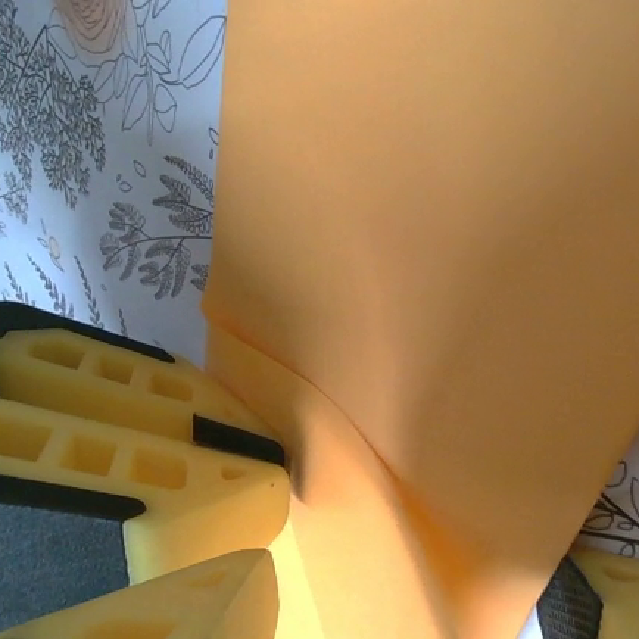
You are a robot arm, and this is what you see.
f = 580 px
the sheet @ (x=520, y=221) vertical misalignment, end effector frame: Up: 2.2 in
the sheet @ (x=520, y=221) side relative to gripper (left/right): Right
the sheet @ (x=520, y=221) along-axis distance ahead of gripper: 0.3 in
